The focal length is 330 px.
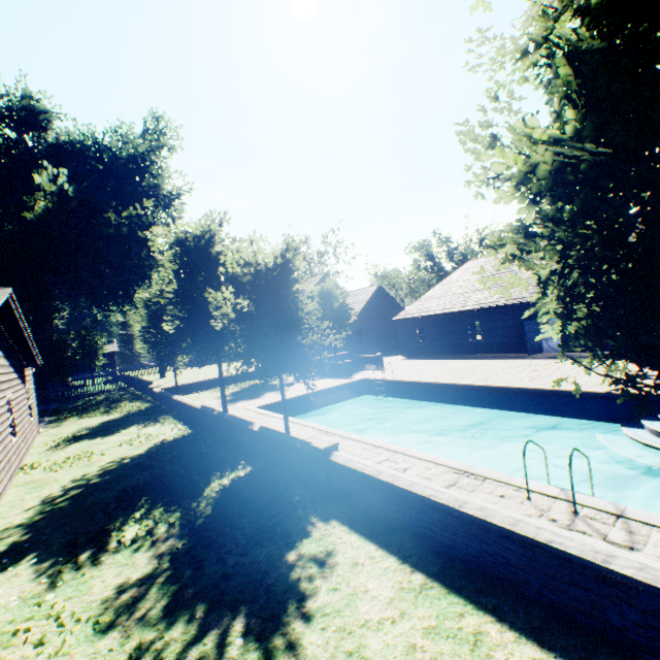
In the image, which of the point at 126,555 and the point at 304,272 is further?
the point at 304,272

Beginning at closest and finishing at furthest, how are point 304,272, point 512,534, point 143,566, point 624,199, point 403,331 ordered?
point 624,199 → point 512,534 → point 143,566 → point 403,331 → point 304,272

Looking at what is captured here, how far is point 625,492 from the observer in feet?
26.2

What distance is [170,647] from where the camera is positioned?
148 inches

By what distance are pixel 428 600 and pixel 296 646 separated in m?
1.59

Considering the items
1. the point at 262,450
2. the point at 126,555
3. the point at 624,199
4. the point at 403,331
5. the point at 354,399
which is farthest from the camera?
the point at 403,331

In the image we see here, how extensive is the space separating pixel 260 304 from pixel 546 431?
11842mm

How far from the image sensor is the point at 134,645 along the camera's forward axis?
3.85 m

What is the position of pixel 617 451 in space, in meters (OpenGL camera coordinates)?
(8.19, -3.45, -9.41)

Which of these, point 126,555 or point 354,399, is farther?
point 354,399

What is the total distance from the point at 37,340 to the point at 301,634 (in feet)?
125

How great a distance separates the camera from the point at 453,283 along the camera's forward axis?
29047 millimetres

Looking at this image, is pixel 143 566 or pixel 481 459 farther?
pixel 481 459

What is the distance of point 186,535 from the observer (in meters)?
5.95

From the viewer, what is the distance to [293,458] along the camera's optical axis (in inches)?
311

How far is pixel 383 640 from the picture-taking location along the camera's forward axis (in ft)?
11.5

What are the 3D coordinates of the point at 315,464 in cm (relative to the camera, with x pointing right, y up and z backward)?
(-32, -288, -707)

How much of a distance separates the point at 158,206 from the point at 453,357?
128ft

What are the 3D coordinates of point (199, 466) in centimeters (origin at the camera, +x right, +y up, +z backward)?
(-362, -379, -915)

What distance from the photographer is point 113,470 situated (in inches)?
387

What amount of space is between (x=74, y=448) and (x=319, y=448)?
465 inches

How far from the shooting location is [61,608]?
4.57m

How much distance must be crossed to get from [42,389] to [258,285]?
108ft
